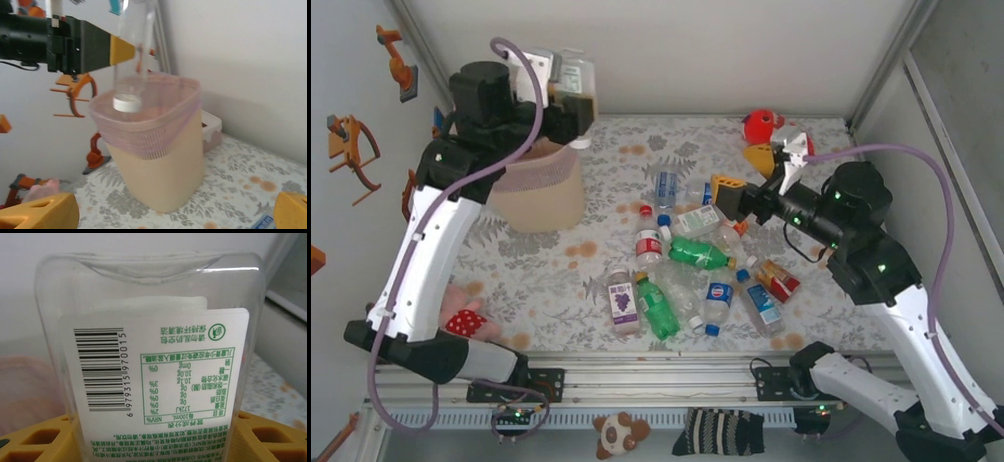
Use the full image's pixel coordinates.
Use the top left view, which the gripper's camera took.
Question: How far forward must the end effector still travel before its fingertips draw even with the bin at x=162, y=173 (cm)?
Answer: 35.1 cm

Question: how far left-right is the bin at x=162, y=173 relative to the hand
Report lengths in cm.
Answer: 2.8 cm to the left

